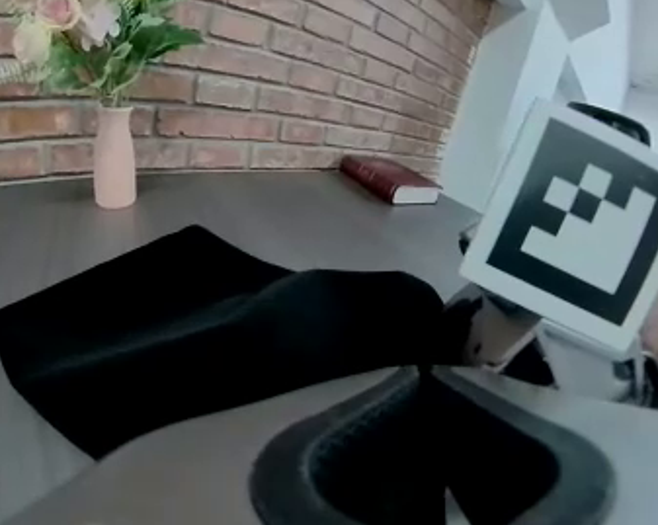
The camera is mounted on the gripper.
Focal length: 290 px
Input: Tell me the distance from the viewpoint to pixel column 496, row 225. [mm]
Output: 77 millimetres or so.
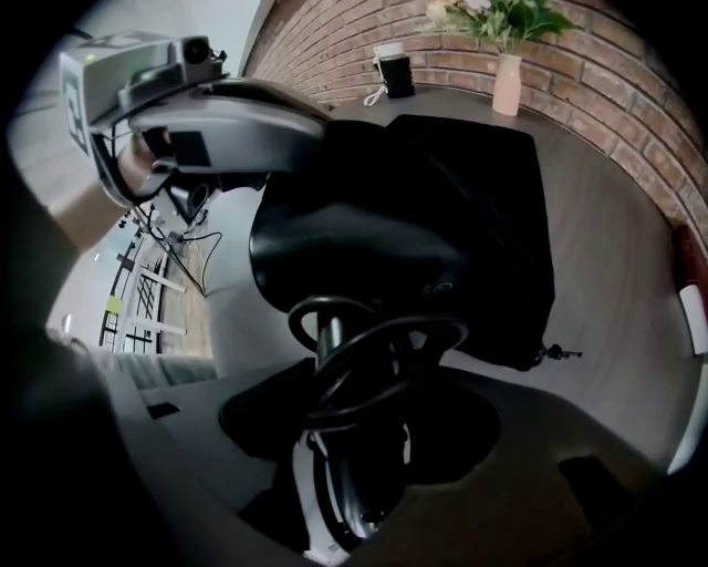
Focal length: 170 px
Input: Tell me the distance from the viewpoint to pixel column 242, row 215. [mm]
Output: 284 millimetres or so.
